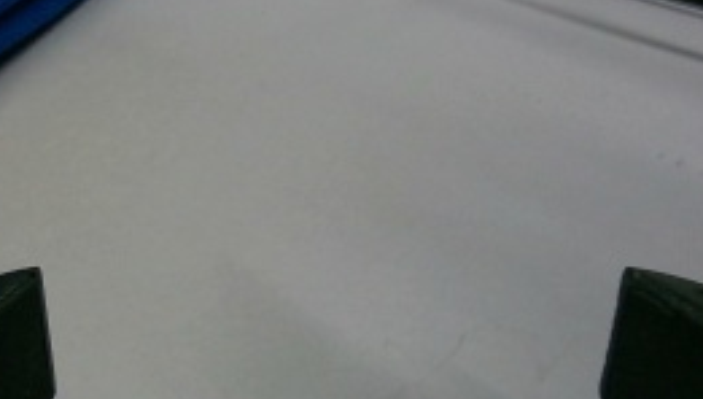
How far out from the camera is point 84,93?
8.47 inches

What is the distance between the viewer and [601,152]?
0.176 metres

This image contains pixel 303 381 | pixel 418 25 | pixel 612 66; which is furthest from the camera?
pixel 418 25

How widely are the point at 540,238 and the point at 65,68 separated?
0.615ft

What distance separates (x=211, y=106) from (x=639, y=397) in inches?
6.27

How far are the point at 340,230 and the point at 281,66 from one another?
0.257 feet

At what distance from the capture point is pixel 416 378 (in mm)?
136

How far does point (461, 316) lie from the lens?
0.146 metres

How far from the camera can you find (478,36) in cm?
21.5

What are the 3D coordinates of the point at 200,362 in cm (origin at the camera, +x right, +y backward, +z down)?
(-3.8, -14.1, 4.1)

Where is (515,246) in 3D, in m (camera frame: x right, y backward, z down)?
(0.042, -0.158, 0.013)

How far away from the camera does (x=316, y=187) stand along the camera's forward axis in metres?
0.176

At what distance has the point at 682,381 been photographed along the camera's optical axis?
8.0 centimetres

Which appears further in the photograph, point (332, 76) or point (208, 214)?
point (332, 76)

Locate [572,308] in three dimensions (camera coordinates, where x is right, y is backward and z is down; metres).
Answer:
(0.052, -0.145, 0.026)

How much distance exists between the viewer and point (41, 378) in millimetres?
80

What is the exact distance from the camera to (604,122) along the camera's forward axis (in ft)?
0.603

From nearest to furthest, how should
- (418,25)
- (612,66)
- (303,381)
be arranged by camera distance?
(303,381) < (612,66) < (418,25)

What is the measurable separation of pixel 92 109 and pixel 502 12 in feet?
0.498

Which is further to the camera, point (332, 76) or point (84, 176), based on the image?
point (332, 76)

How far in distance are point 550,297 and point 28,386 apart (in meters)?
0.118

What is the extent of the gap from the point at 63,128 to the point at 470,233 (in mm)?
147

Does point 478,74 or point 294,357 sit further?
point 478,74
